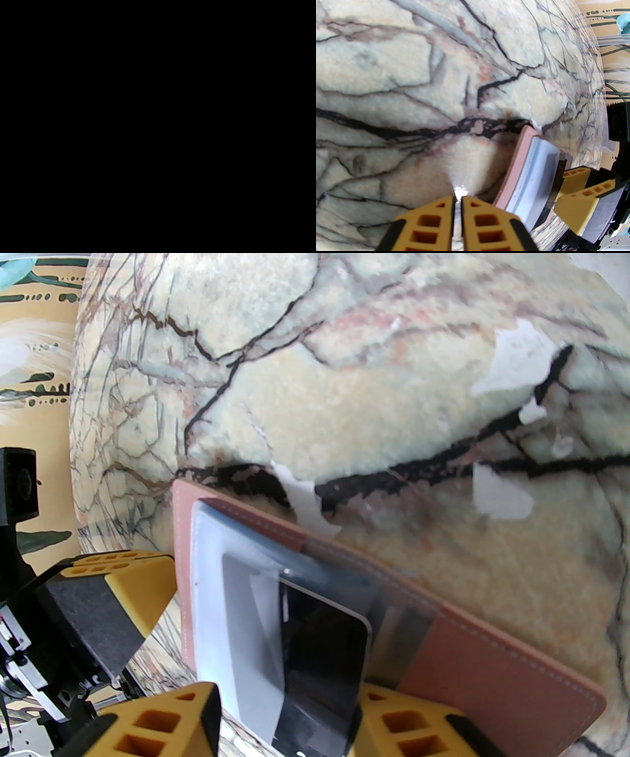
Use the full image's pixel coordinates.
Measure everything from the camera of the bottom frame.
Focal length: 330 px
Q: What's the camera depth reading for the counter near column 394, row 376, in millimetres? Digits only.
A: 72
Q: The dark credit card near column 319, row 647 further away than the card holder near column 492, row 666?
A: yes
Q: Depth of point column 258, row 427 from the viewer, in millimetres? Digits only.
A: 110
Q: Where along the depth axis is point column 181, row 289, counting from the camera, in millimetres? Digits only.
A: 137
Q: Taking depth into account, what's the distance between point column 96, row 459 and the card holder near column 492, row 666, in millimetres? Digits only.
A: 338
